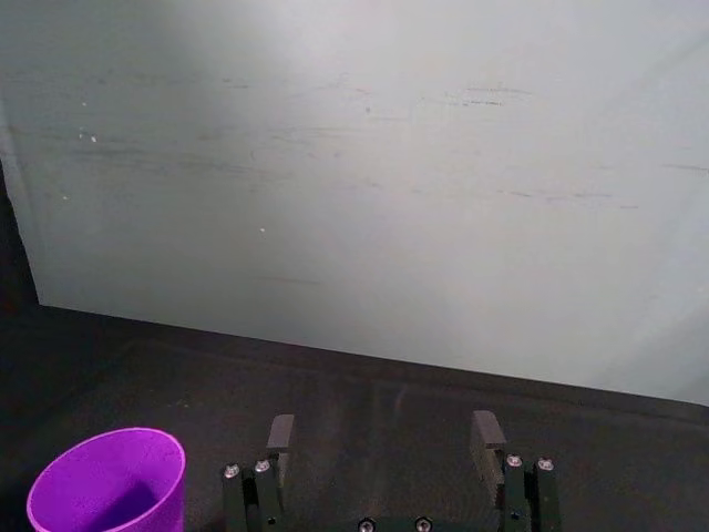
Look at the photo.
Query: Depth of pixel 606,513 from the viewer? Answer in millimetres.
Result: It's 294 millimetres away.
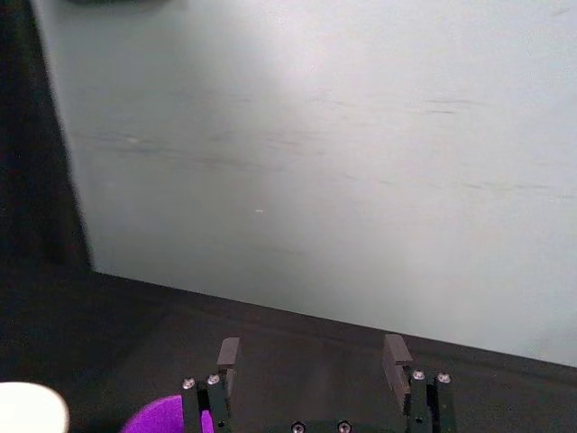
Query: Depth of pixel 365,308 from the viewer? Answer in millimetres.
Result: It's 788 millimetres away.
